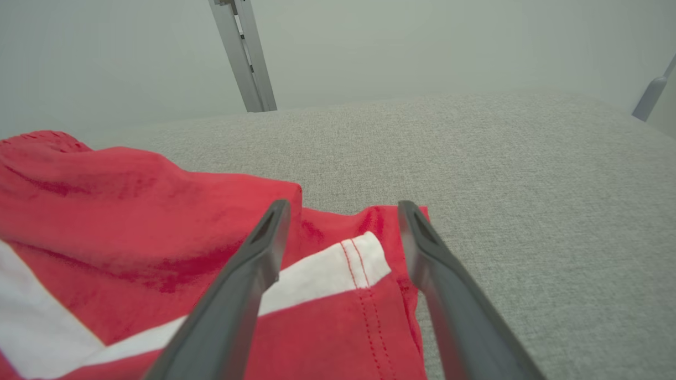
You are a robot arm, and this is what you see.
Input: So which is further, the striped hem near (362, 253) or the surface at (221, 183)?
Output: the surface at (221, 183)
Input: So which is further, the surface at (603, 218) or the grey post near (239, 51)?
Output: the grey post near (239, 51)
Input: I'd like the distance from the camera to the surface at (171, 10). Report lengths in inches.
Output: 20.1 inches
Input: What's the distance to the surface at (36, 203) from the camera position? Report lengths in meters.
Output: 0.151 meters
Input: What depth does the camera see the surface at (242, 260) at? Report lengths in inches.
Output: 3.0 inches
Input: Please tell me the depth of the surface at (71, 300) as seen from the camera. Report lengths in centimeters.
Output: 13.6 centimeters
